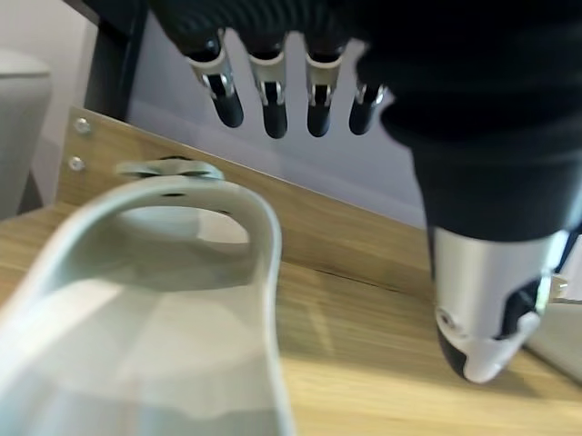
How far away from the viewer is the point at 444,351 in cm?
11.4

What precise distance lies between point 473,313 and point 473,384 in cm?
23.4

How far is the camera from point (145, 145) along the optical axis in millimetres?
276

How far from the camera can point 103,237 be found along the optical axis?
0.198 metres

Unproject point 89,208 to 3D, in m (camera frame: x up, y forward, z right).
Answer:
(0.014, 0.152, -0.110)

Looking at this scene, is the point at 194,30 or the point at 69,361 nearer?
the point at 194,30

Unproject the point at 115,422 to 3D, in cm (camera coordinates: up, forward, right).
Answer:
(-7.7, 11.5, -7.4)

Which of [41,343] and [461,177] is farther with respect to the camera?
[41,343]

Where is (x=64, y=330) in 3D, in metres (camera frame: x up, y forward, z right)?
(-0.047, 0.139, -0.113)

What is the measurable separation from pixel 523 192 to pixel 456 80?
3.0 cm

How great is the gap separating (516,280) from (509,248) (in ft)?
0.042

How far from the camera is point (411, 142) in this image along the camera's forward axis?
0.219ft

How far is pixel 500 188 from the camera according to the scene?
2.52 inches

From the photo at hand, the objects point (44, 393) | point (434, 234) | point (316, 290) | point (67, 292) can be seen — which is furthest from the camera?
point (316, 290)

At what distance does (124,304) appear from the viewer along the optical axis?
16.9 centimetres

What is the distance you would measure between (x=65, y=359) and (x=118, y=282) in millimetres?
59

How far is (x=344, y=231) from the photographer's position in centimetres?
37.0

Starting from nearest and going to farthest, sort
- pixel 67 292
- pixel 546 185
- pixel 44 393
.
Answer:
pixel 546 185 < pixel 44 393 < pixel 67 292

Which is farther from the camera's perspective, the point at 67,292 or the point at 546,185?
the point at 67,292

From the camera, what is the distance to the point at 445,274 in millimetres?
89

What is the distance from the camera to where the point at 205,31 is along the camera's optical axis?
7.6cm

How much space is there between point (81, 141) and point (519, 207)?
0.332m

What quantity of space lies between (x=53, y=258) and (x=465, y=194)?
7.20 inches
